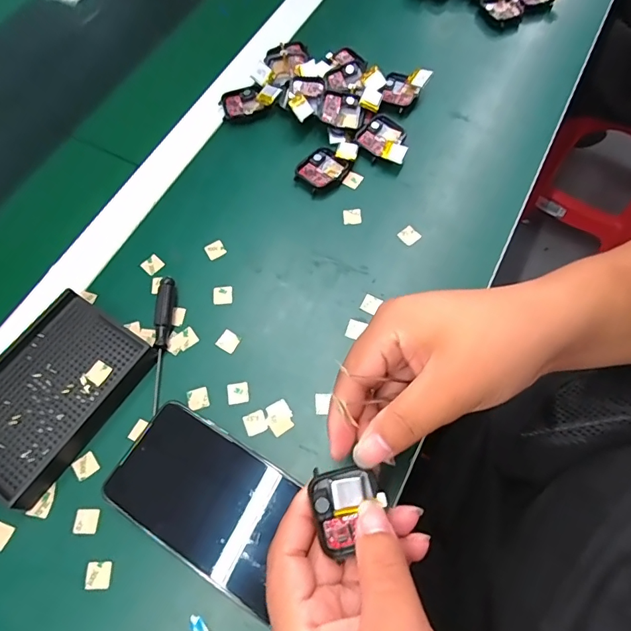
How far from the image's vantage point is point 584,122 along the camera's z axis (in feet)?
2.94

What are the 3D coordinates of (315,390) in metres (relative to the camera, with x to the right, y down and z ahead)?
(0.000, 0.056, 0.344)

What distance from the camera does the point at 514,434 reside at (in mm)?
369

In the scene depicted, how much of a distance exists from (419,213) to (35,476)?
359 mm

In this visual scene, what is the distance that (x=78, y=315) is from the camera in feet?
1.19

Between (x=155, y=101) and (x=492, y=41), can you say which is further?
(x=155, y=101)

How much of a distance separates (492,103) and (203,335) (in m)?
0.36

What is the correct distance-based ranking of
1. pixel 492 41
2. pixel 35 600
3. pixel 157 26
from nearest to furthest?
pixel 35 600, pixel 492 41, pixel 157 26

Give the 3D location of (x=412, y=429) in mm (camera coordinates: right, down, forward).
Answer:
(49, 57, 229)

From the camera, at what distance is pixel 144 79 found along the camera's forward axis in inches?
72.01

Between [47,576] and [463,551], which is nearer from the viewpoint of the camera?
[47,576]

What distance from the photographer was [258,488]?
1.000 feet

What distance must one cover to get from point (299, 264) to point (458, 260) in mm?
135

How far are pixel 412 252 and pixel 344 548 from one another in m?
0.24

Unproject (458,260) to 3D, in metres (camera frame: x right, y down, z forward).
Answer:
(0.123, -0.047, 0.391)

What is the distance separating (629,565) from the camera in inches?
9.88

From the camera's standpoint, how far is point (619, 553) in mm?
257

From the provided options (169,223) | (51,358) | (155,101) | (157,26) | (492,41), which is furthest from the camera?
(155,101)

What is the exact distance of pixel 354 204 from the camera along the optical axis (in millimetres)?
412

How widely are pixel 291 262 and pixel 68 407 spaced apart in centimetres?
20.4

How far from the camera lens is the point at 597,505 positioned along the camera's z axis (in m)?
0.28

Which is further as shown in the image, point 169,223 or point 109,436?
point 169,223

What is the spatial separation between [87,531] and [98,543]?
1.2 cm
